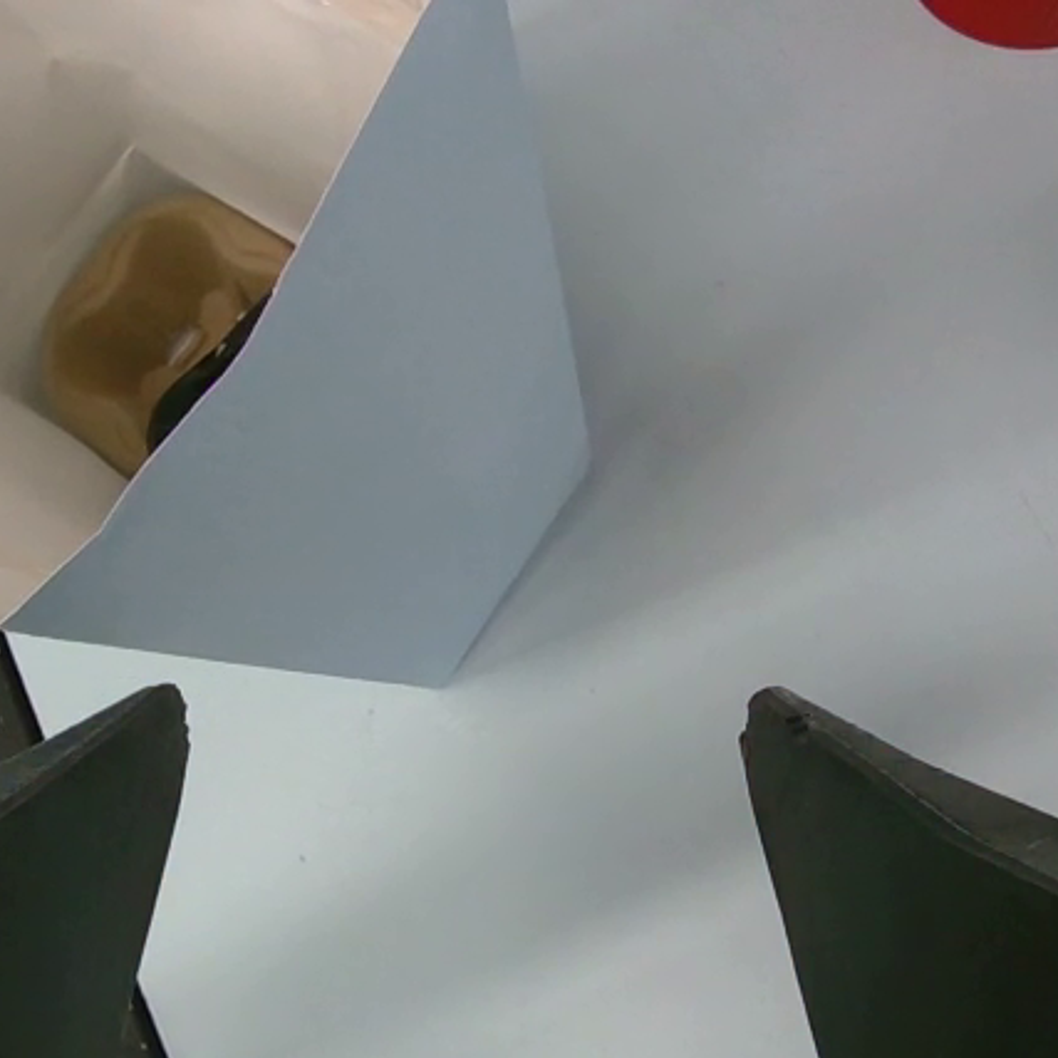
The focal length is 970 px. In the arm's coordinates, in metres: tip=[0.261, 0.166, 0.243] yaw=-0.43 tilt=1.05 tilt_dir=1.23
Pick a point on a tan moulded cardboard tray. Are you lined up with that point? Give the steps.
Tan moulded cardboard tray: pixel (139, 298)
Going straight down, the gripper lands at: (562, 739)
Offset right in the picture ≈ -0.165 m
Offset up in the picture ≈ 0.178 m
Picture right, in the arm's axes = (cos(yaw), sin(yaw)) = (cos(-0.43), sin(-0.43)) = (0.909, -0.417)
Picture up, in the arm's axes = (-sin(yaw), cos(yaw)) = (0.417, 0.909)
Move = offset right × picture right + offset up × picture up = -0.165 × (0.909, -0.417) + 0.178 × (0.417, 0.909) = (-0.076, 0.231) m
New position = tip + move = (0.261, 0.166) + (-0.076, 0.231) = (0.185, 0.397) m
Length of the move = √((-0.076)² + 0.231²) = 0.243 m
Lined up (within 0.02 m)? 0.243 ≥ 0.02, so no
